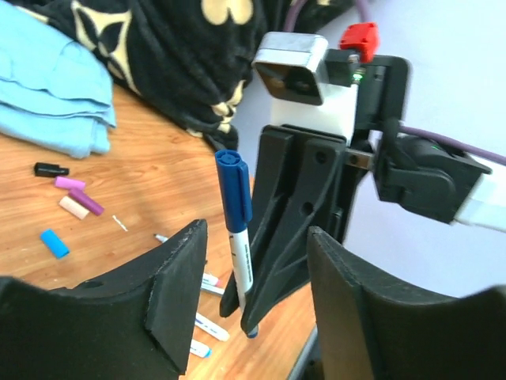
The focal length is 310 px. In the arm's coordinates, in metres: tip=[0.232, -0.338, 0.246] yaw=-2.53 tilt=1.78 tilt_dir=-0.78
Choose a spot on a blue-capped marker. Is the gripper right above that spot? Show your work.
Blue-capped marker: pixel (232, 169)
Where the gripper would land: (243, 242)
Gap right in the image: about -0.030 m
Gap up in the image: about 0.001 m
Image right, in the arm's axes = (cos(yaw), sin(yaw)) = (cos(-2.53), sin(-2.53)) = (-0.819, -0.574)
Image up, in the arm's axes = (-sin(yaw), cos(yaw)) = (0.574, -0.819)
Move = gap right * image right + gap up * image up = -0.030 * (-0.819, -0.574) + 0.001 * (0.574, -0.819) = (0.025, 0.016) m
Target = tip + move = (0.232, -0.338) + (0.025, 0.016) = (0.257, -0.322) m
Distance to move = sqrt(0.025^2 + 0.016^2) = 0.030 m
Lined up (within 0.02 m)? 0.030 >= 0.02, so no
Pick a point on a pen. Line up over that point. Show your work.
Pen: pixel (217, 332)
Where the gripper would land: (243, 242)
Gap right in the image: about 0.133 m, ignoring height (the point only appears left of the landing spot because of the viewpoint)
Gap up in the image: about 0.104 m, ignoring height (the point only appears below the landing spot because of the viewpoint)
Image right, in the arm's axes = (cos(yaw), sin(yaw)) = (cos(-2.53), sin(-2.53)) = (-0.819, -0.574)
Image up, in the arm's axes = (-sin(yaw), cos(yaw)) = (0.574, -0.819)
Move = gap right * image right + gap up * image up = 0.133 * (-0.819, -0.574) + 0.104 * (0.574, -0.819) = (-0.049, -0.162) m
Target = tip + move = (0.232, -0.338) + (-0.049, -0.162) = (0.183, -0.500) m
Distance to move = sqrt((-0.049)^2 + (-0.162)^2) = 0.169 m
Lined up to begin with (within 0.02 m)? 0.169 >= 0.02, so no
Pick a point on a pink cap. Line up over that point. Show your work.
Pink cap: pixel (64, 182)
Where the gripper would land: (243, 242)
Gap right in the image: about -0.109 m
Gap up in the image: about 0.181 m
Image right, in the arm's axes = (cos(yaw), sin(yaw)) = (cos(-2.53), sin(-2.53)) = (-0.819, -0.574)
Image up, in the arm's axes = (-sin(yaw), cos(yaw)) = (0.574, -0.819)
Move = gap right * image right + gap up * image up = -0.109 * (-0.819, -0.574) + 0.181 * (0.574, -0.819) = (0.193, -0.086) m
Target = tip + move = (0.232, -0.338) + (0.193, -0.086) = (0.425, -0.424) m
Distance to move = sqrt(0.193^2 + (-0.086)^2) = 0.211 m
Lined up to begin with (within 0.02 m)? 0.211 >= 0.02, so no
